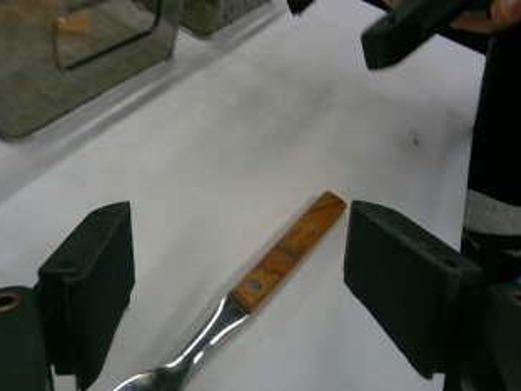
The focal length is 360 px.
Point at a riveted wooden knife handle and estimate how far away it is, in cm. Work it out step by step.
Pixel: (278, 263)
Opposite edges: (277, 240), (298, 260)
Span in the image = √((298 - 277)² + (260 - 240)²) = 29 px
True span ≈ 1.4 cm
Distance = focal length × true span / span in the image = 360 × 1.4 / 29 = 17.4 cm
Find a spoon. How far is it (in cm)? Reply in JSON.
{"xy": [156, 383], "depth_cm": 13.7}
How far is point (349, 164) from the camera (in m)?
0.26
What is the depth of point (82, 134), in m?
0.21
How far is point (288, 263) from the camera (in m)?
0.18
